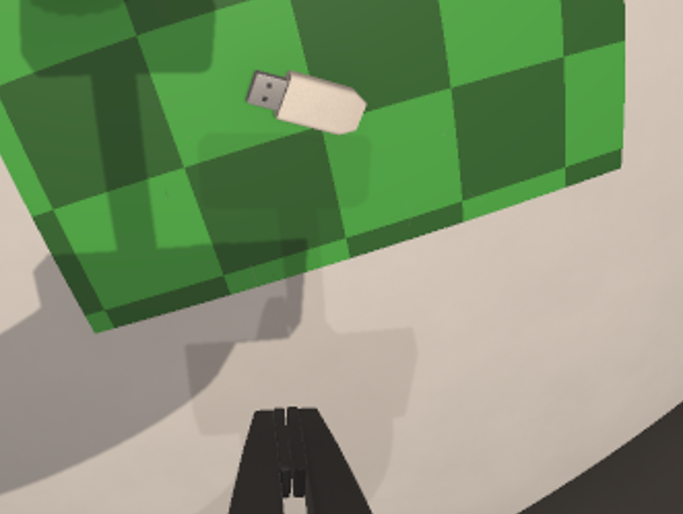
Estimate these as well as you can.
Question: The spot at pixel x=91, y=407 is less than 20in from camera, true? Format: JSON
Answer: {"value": true}

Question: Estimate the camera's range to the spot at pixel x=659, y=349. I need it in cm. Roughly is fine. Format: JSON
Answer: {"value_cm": 41}

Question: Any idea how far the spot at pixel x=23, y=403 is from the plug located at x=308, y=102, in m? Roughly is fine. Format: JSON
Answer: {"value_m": 0.21}

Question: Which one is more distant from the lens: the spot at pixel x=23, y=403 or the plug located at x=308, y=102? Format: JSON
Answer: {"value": "spot at pixel x=23, y=403"}

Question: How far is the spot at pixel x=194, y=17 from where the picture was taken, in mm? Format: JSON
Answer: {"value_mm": 202}

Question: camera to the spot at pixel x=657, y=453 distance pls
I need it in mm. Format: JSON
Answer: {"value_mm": 456}

